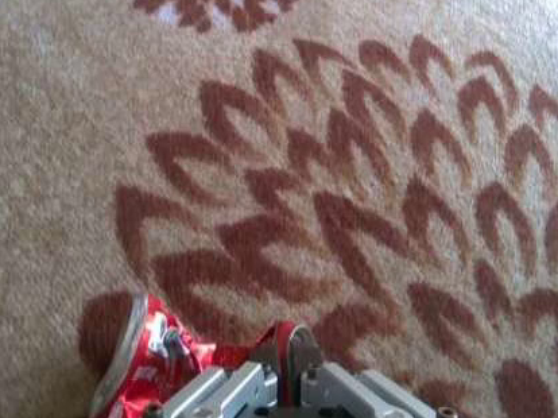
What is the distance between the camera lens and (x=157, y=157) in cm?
32.9

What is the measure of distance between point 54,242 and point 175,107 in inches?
4.94

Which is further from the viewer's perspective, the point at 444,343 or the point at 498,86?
the point at 498,86

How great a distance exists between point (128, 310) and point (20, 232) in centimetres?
8.5

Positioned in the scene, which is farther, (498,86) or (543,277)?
(498,86)

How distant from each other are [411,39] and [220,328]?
1.044 ft

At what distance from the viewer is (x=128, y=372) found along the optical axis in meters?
0.202

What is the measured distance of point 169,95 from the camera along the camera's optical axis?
36.1 cm

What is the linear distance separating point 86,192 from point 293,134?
0.164 meters

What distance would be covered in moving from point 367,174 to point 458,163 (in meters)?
0.088

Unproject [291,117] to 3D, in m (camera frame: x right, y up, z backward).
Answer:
(0.010, 0.058, -0.376)

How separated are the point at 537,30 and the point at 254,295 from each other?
17.20 inches

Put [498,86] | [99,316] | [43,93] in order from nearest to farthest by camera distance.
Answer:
[99,316]
[43,93]
[498,86]

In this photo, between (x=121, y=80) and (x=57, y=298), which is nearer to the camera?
(x=57, y=298)

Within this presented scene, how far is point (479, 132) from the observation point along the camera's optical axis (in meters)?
0.412

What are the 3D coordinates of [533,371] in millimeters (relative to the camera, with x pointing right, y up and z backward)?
(172, -83, -303)

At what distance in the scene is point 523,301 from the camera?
329mm

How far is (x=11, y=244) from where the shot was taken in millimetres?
275

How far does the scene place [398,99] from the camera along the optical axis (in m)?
0.414

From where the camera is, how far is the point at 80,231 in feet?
0.944

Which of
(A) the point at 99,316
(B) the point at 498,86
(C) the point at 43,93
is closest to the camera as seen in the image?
(A) the point at 99,316

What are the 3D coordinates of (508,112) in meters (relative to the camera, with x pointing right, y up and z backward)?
(0.222, 0.070, -0.434)

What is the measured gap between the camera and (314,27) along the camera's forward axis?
1.450ft
